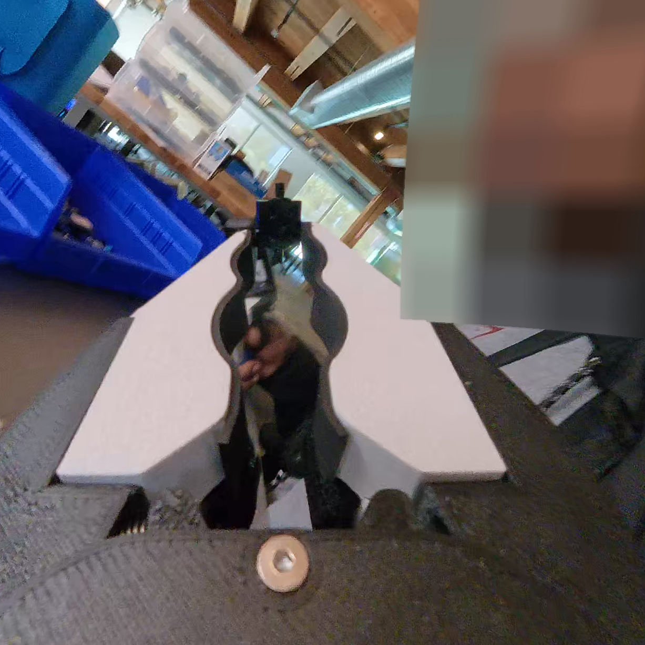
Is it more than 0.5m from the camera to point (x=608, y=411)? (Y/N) N.
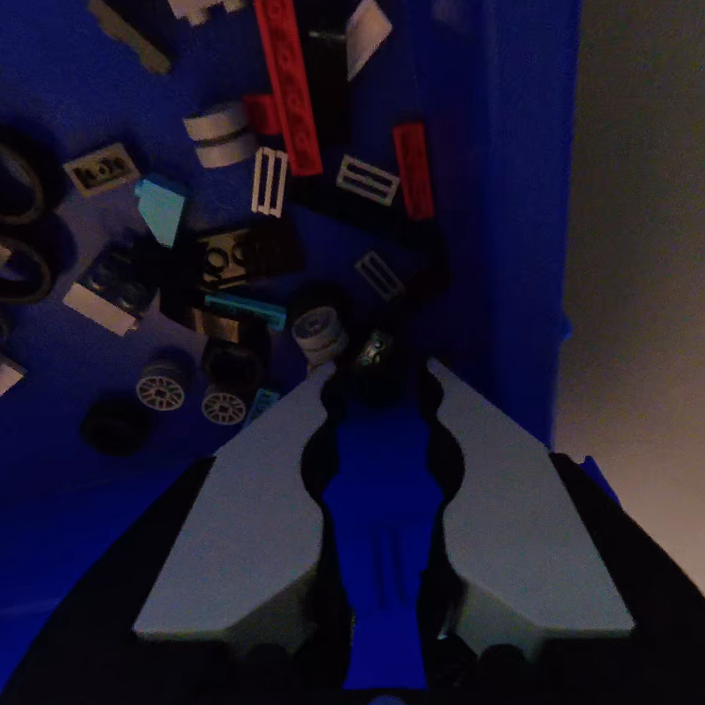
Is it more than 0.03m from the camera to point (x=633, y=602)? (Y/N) Y.
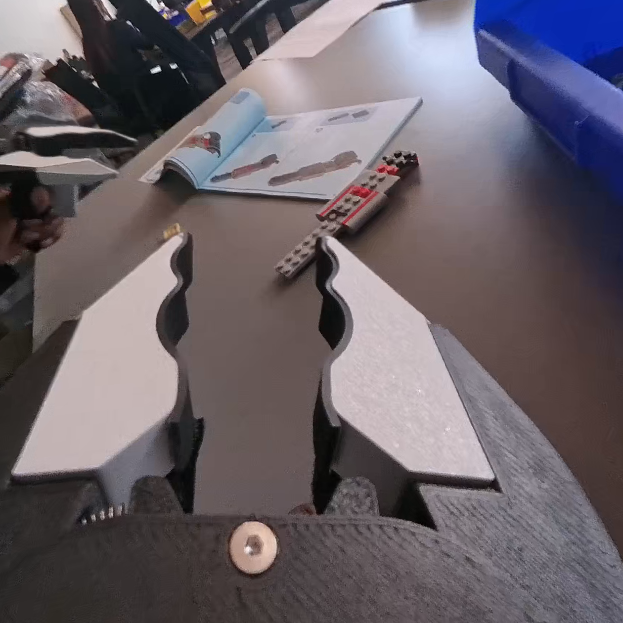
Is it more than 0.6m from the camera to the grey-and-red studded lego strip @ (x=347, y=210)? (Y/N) N.
